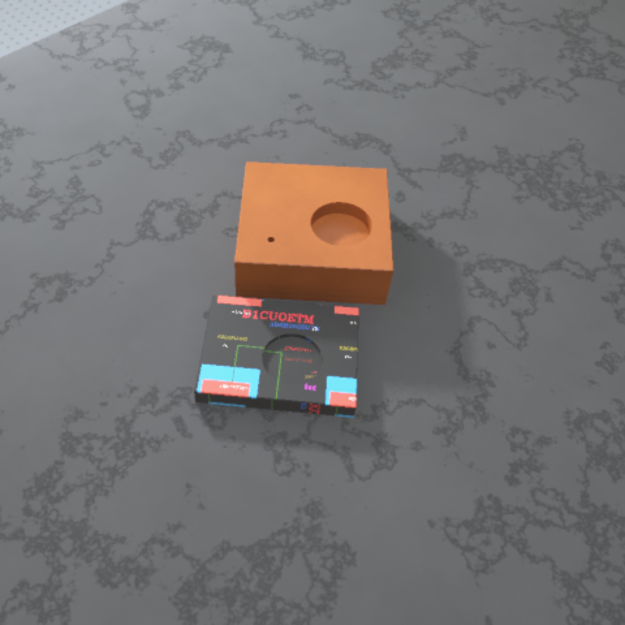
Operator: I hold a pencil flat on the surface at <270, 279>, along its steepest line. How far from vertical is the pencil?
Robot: 0 degrees
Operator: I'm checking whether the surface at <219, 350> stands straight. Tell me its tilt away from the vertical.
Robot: 90 degrees
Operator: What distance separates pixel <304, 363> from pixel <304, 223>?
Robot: 0.089 m
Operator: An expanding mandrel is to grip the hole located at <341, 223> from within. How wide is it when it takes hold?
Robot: 0.037 m
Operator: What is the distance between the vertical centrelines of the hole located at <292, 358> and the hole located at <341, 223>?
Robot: 0.089 m
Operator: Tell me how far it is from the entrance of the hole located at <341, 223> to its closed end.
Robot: 0.010 m
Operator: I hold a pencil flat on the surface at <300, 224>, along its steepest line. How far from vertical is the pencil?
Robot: 90 degrees
